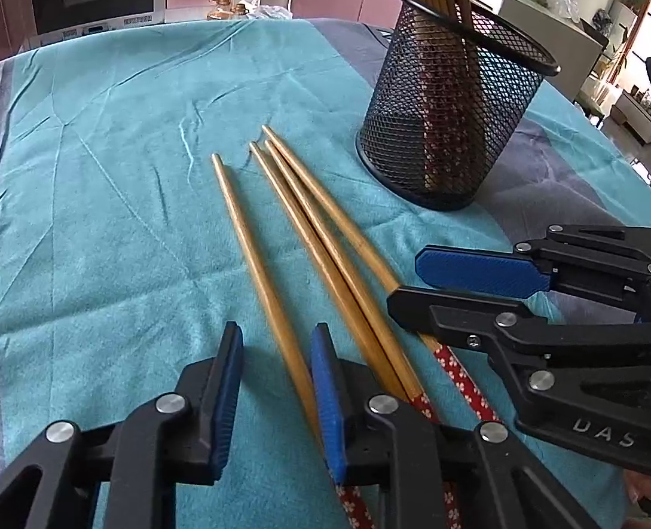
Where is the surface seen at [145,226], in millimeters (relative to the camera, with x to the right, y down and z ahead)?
(-76, -16, 143)

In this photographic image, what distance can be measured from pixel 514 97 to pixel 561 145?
22.3 cm

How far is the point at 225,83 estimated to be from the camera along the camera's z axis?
215 millimetres

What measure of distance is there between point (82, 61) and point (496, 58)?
0.261 m

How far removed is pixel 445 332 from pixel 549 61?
14.4cm

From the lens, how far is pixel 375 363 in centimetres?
13.1

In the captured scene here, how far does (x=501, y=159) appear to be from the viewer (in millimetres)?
245

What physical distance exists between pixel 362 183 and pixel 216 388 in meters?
0.135

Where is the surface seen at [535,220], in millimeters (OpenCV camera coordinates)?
(140, -26, 214)

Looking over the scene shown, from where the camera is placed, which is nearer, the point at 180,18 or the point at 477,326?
the point at 477,326

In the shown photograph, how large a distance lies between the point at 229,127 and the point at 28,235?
0.122 metres

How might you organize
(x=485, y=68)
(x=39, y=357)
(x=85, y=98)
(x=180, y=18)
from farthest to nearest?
(x=180, y=18) > (x=85, y=98) > (x=485, y=68) > (x=39, y=357)

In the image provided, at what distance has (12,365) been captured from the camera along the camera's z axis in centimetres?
9.4

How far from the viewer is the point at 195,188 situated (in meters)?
0.161

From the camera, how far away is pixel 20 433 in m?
0.083

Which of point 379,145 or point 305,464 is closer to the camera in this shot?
point 305,464

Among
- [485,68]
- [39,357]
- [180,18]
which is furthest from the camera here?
[180,18]

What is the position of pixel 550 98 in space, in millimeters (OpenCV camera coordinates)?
(303, -206, 379)

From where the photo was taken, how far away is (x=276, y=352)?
0.424 feet

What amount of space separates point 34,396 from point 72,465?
6.3cm

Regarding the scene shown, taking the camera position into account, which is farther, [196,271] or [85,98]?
[85,98]

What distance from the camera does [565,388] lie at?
3.02 inches

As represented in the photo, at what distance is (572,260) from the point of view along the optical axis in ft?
0.415
